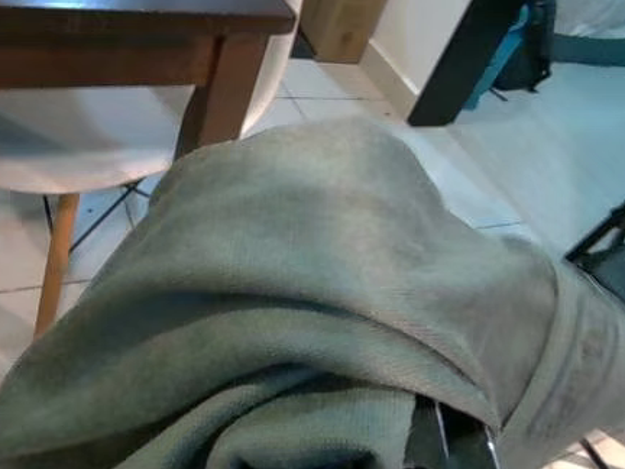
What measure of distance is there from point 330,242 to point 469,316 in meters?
0.024

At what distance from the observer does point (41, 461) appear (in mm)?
101

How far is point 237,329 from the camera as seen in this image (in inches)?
3.13

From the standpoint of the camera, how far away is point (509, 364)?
10.2 centimetres

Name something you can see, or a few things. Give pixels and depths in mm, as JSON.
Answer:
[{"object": "cloth", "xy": [271, 333], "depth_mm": 77}]

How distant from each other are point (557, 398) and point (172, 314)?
0.256ft

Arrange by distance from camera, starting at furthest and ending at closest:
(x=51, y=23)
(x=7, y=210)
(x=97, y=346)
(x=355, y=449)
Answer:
(x=7, y=210) → (x=51, y=23) → (x=97, y=346) → (x=355, y=449)

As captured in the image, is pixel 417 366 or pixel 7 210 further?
pixel 7 210

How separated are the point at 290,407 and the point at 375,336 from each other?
0.014 meters

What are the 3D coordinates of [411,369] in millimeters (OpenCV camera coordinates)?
(12, 16, 74)

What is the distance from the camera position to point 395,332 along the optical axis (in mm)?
77

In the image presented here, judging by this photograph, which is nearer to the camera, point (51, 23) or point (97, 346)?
point (97, 346)

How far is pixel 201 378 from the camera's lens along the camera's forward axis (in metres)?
0.081

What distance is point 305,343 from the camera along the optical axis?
0.075 meters

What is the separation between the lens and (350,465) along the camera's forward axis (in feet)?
0.230

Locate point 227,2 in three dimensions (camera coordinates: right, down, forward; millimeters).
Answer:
(-69, -188, 474)

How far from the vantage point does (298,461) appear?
0.227 ft

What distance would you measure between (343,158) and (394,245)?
21 mm
